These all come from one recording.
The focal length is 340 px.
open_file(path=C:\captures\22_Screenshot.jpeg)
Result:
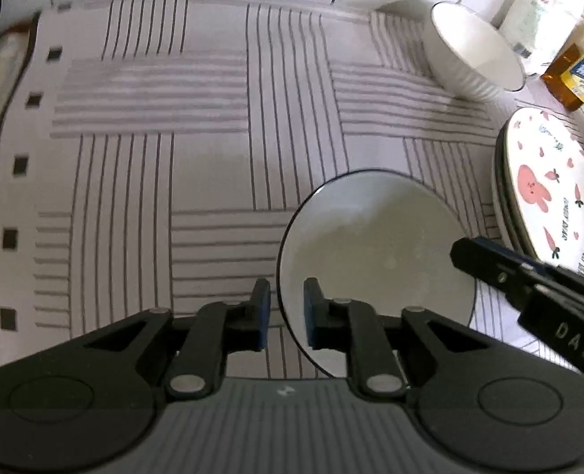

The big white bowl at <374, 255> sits 7.1 inches from the camera.
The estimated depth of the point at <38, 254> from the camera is 7.1 inches.
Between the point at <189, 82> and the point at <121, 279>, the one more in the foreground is the point at <121, 279>.
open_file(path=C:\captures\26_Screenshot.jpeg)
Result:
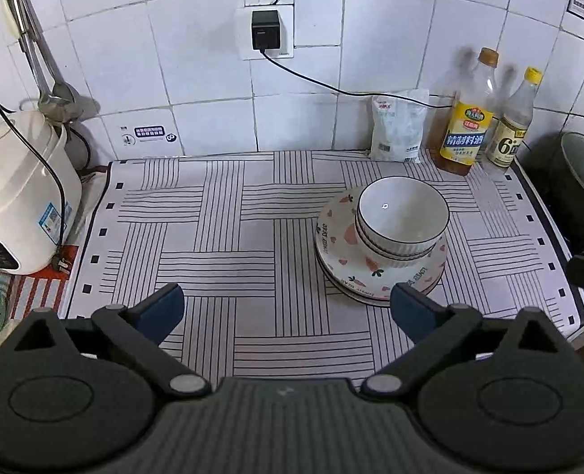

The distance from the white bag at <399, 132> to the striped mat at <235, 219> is 13.0 inches.
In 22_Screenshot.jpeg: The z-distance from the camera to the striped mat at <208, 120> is 9.0 inches.
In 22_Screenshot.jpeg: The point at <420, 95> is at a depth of 11.1 inches.
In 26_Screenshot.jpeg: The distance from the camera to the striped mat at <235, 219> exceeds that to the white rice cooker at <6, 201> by 8.0 inches.
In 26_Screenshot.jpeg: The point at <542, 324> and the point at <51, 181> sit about 24.1 inches from each other.
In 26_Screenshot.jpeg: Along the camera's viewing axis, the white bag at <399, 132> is 22.2 inches out.
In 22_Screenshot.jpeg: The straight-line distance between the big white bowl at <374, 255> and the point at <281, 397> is 5.2 inches.
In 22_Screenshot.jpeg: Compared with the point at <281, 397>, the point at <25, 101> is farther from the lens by 5.3 inches.
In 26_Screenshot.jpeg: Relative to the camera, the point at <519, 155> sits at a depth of 26.8 inches.
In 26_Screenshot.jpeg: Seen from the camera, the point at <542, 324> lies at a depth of 2.9 inches.
